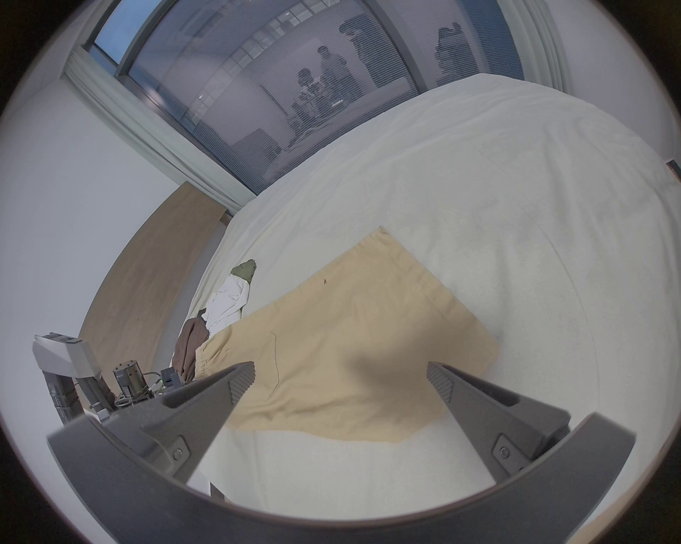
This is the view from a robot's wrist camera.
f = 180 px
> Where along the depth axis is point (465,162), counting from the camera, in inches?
about 11 in
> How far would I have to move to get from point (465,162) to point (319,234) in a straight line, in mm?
about 343 mm
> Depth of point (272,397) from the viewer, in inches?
about 10 in
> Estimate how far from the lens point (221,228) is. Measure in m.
about 1.13 m
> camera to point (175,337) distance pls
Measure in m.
about 0.72 m
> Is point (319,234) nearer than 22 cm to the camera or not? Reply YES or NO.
NO
